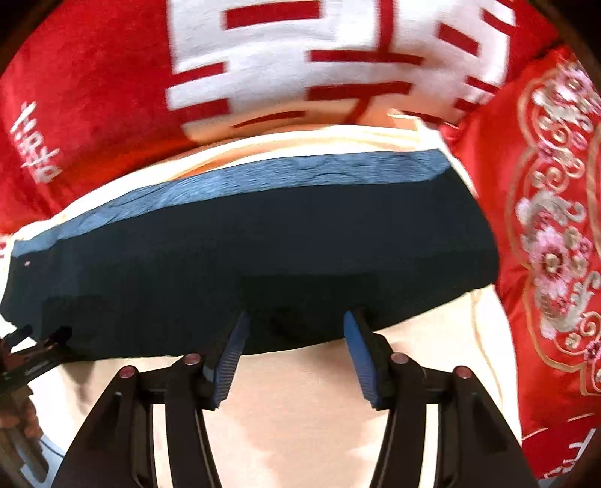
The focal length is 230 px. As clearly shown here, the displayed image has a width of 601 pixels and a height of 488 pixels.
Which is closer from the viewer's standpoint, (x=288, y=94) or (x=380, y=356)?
(x=380, y=356)

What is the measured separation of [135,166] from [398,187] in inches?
12.74

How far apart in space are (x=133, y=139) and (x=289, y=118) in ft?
0.626

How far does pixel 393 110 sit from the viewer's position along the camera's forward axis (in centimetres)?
22.5

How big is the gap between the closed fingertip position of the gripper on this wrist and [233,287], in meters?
0.056

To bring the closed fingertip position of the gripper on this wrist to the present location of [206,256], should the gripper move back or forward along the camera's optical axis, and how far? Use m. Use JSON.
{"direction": "forward", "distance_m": 0.042}

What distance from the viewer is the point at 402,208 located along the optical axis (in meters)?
0.185

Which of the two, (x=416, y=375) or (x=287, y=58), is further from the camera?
(x=287, y=58)

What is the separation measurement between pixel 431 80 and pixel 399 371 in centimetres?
29.9

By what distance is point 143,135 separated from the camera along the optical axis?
7.90 inches

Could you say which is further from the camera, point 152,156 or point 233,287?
point 152,156

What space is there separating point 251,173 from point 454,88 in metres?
0.284

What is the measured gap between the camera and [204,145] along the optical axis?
244 millimetres

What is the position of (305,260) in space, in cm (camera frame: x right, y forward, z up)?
(0.8, 16.5, -0.4)

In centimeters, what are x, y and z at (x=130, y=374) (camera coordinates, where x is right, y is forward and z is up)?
(-6.1, 6.2, -4.5)

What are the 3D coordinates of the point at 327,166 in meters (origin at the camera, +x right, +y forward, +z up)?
(0.032, 0.206, 0.084)

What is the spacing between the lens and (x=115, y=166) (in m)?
0.231

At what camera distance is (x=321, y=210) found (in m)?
0.184

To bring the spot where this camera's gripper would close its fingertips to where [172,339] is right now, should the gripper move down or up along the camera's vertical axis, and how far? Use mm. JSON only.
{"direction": "down", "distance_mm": 29}

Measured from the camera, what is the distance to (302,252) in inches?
6.65

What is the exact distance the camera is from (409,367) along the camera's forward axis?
6.7cm

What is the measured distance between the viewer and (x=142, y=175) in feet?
0.811

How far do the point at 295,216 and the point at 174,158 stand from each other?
189 millimetres

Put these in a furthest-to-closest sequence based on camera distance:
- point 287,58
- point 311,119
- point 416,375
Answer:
point 311,119 → point 287,58 → point 416,375

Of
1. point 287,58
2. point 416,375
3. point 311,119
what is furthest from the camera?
point 311,119

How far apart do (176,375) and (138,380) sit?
0.058 ft

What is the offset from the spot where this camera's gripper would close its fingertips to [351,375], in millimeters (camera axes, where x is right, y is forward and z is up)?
(39, 12, -48)
